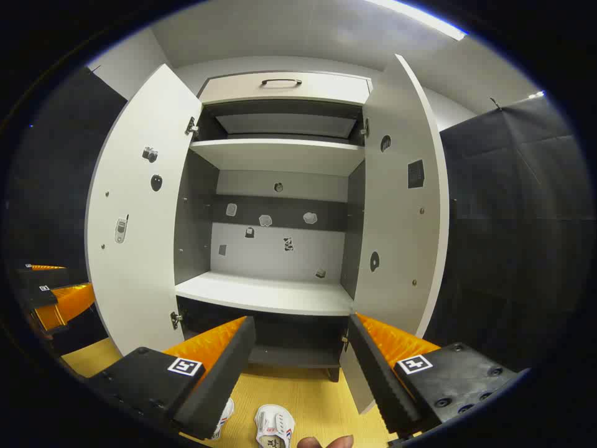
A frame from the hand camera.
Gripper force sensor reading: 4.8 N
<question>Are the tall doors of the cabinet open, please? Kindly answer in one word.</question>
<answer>Yes</answer>
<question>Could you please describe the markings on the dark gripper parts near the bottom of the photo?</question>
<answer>They have square black-and-white markers on them.</answer>
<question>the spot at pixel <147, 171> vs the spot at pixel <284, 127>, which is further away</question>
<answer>The spot at pixel <284, 127> lies farther out.</answer>
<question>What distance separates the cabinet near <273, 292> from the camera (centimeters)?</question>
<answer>About 53.0 cm from the camera.</answer>
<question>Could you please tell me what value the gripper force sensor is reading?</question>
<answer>The gripper force sensor is reading 4.8 N.</answer>
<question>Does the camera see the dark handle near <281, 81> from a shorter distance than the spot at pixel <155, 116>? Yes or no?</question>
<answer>No</answer>
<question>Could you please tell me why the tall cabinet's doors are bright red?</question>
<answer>They are white, not red.</answer>
